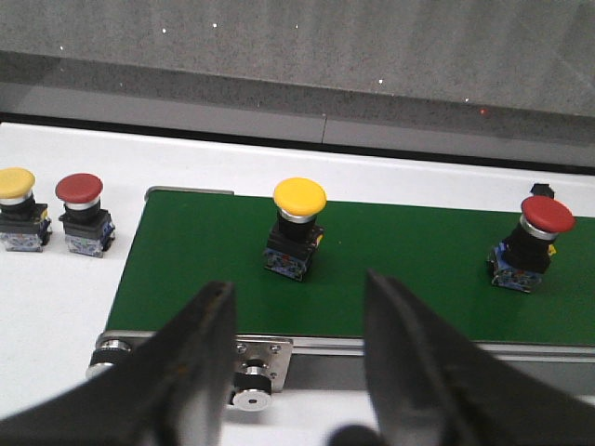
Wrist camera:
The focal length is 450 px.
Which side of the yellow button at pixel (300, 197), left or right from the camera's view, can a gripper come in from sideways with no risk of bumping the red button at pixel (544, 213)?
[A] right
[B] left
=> B
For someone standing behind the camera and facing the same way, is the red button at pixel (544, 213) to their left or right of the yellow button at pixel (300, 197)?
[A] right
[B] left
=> A
